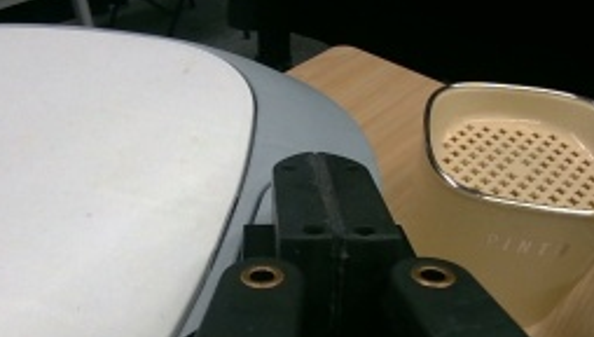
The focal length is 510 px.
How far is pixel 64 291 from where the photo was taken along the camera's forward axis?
0.098m

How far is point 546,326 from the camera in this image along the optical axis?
39.3 cm

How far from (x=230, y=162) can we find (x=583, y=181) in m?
0.307

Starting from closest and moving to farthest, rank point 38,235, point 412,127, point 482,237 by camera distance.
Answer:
point 38,235
point 482,237
point 412,127

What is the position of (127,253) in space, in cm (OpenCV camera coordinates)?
(-3.6, 1.8, 10.6)

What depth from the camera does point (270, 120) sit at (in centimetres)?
14.6

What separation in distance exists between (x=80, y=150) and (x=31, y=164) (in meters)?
0.012

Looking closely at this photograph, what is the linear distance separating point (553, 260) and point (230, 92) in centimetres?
26.6

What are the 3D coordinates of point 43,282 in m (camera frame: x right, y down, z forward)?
(-0.052, 0.023, 0.099)

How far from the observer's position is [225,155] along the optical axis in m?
0.131

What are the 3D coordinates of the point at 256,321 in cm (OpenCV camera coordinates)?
(-0.5, 2.0, 6.4)

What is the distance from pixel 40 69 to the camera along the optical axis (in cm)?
16.1

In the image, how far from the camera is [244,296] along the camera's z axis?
0.227ft

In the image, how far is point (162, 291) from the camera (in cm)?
10.0

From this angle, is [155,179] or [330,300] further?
[155,179]

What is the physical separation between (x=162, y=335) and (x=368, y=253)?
41 mm

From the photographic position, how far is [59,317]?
0.309 feet

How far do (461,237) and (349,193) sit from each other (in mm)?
264

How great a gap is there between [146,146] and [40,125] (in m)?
0.032

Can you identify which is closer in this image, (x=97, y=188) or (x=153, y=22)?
(x=97, y=188)

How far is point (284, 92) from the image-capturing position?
160 mm

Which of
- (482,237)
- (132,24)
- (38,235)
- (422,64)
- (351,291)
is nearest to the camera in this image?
(351,291)

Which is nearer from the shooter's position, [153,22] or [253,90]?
[253,90]
